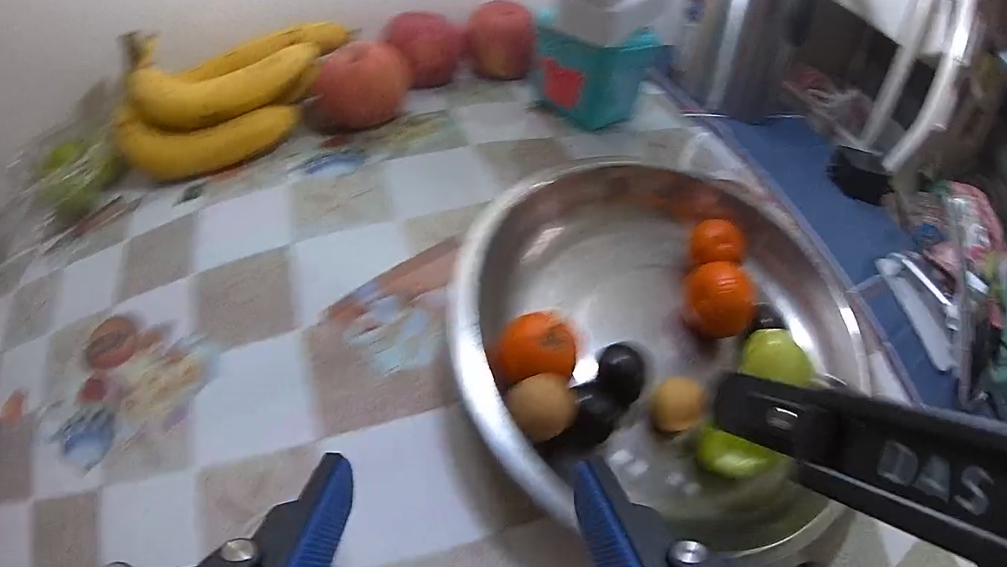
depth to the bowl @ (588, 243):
25 cm
